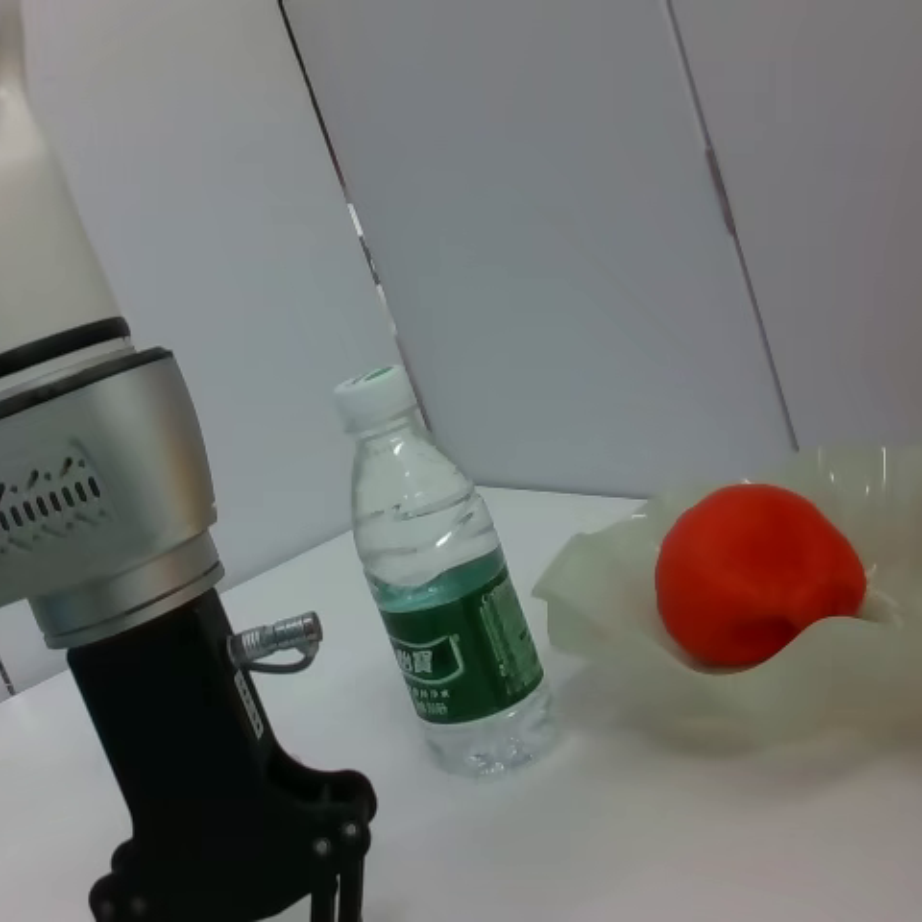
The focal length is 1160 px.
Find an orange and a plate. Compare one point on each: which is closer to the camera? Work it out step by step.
Orange: pixel (757, 571), depth: about 49.1 cm
Plate: pixel (606, 577), depth: about 55.6 cm
Comparison: 49.1 < 55.6
Answer: orange
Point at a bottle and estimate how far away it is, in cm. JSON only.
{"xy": [450, 600], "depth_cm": 47.8}
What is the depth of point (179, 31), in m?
0.91
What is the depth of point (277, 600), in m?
0.86
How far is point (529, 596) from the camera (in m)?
0.69
